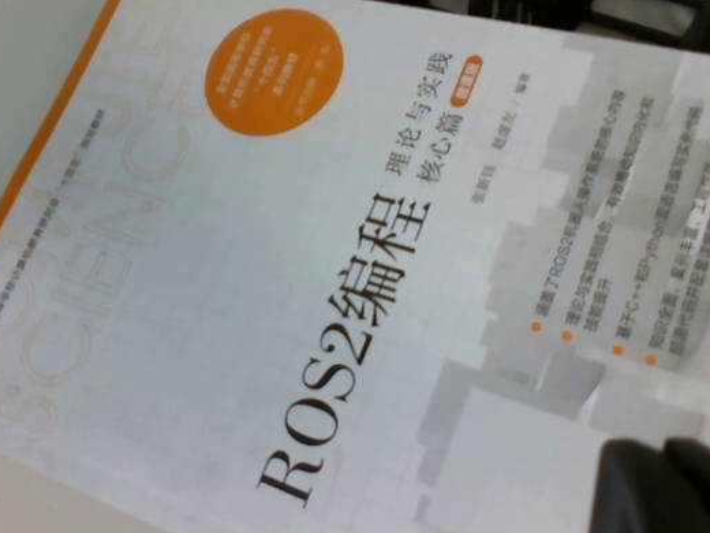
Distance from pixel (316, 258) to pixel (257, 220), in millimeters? 26 mm
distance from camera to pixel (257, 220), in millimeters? 273 mm
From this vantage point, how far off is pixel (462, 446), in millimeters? 229 mm
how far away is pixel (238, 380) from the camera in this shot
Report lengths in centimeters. 25.4 cm
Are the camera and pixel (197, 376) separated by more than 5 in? yes
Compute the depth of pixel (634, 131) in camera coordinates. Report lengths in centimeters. 25.2 cm
